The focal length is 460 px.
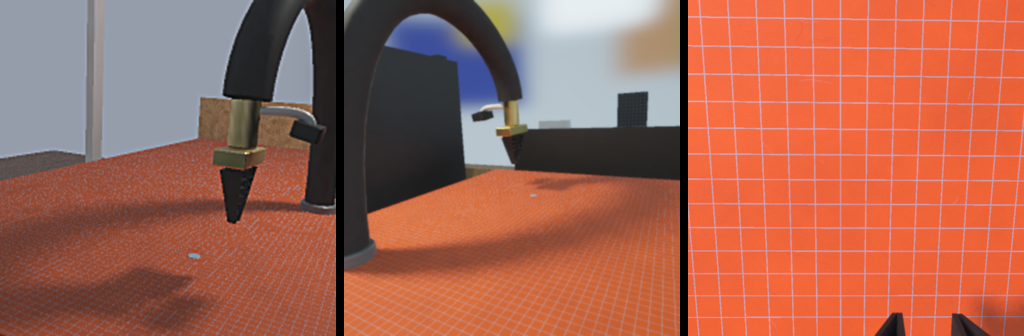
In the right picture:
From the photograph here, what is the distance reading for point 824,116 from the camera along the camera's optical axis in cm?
21.8

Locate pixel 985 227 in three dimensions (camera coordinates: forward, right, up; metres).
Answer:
(0.231, 0.066, -0.030)

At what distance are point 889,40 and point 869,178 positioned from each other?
0.218 feet

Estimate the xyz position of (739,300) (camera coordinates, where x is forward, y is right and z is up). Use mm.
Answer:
(240, -61, -69)

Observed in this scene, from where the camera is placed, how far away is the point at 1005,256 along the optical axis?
0.771ft

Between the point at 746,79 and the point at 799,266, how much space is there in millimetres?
98

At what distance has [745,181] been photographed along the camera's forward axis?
22.5 cm

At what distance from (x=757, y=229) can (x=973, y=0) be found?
0.494 feet

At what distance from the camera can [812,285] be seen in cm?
23.8

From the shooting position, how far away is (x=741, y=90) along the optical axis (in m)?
0.215

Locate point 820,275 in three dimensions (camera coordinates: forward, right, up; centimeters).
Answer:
(23.7, -1.8, -5.6)

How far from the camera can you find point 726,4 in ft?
0.675

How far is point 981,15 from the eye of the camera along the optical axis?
0.207 m

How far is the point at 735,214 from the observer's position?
229 mm

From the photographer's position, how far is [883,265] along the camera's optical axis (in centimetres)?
23.6
